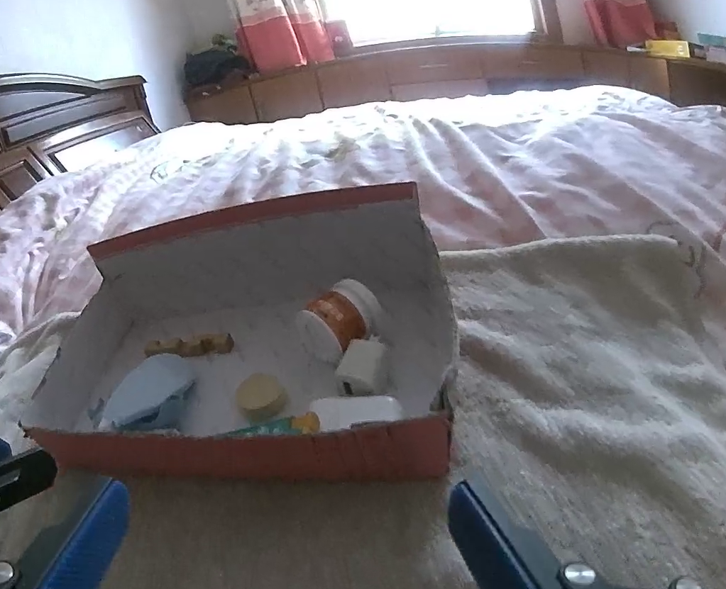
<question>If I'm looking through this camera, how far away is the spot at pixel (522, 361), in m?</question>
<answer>Approximately 0.260 metres.</answer>
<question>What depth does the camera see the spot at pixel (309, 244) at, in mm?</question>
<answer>Approximately 316 millimetres.</answer>
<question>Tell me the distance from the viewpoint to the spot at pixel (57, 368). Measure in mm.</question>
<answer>Approximately 266 millimetres.</answer>
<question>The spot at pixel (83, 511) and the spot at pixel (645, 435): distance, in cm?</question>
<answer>Approximately 25.2 centimetres.</answer>
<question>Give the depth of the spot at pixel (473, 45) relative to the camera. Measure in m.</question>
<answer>Approximately 2.008 metres.</answer>
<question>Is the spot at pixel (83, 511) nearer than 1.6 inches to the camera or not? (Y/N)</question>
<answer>N.</answer>
